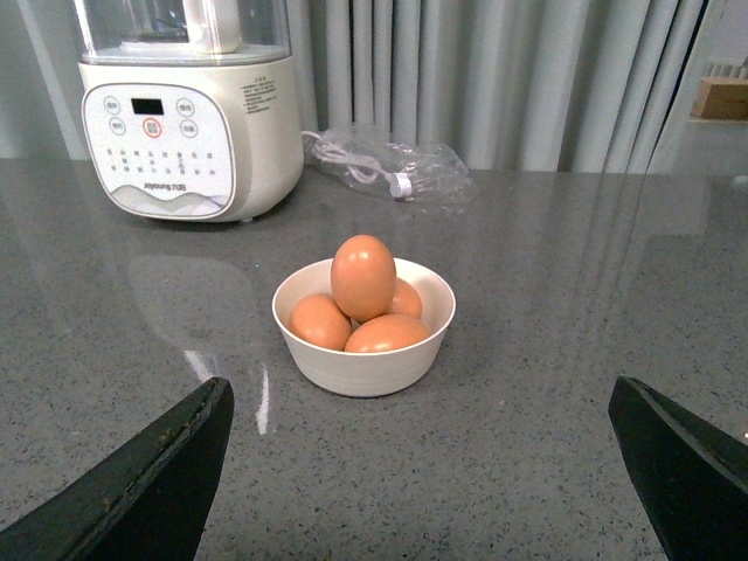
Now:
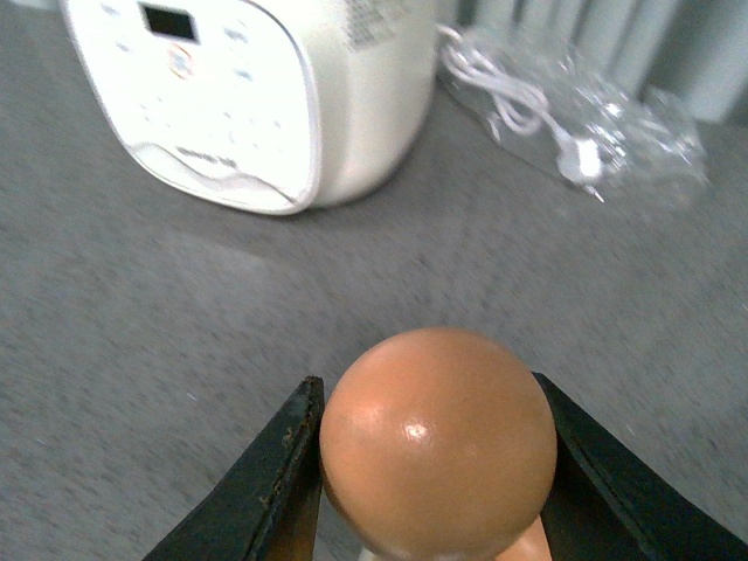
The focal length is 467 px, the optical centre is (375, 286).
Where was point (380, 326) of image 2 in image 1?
[284, 264]
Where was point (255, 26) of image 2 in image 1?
[195, 101]
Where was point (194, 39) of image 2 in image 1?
[161, 112]
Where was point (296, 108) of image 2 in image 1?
[220, 143]
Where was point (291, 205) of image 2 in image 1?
[220, 208]
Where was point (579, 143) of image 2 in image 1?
[396, 174]
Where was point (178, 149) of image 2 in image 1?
[145, 184]
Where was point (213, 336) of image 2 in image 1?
[177, 280]
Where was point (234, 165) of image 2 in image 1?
[183, 188]
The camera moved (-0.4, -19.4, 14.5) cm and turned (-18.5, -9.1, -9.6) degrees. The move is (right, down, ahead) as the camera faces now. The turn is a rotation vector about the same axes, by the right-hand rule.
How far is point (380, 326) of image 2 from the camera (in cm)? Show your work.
Same point in image 1: (284, 264)
Lens distortion: small
Corrected for the turn = (284, 264) rotated by (18.5, 9.1, 9.6) degrees = (374, 97)
Parallax in y = 97 - 326 = -229 px
Pixels from centre = 97 - 286 = -189 px
Depth = (focal length · move down - pixels from centre · move ahead) / parallax = (467 · (-19.4) - (-189) · 14.5) / (-229) = (-9059.8 - (-2740.5)) / (-229) = -6319.3 / (-229) = 27.6 cm
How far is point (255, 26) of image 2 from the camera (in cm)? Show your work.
Same point in image 1: (195, 101)
Lens distortion: small
Corrected for the turn = (195, 101) rotated by (18.5, 9.1, 9.6) degrees = (299, -120)
Parallax in y = -120 - 26 = -146 px
Pixels from centre = -120 - 286 = -406 px
Depth = (focal length · move down - pixels from centre · move ahead) / parallax = (467 · (-19.4) - (-406) · 14.5) / (-146) = (-9059.8 - (-5887)) / (-146) = -3172.8 / (-146) = 21.7 cm
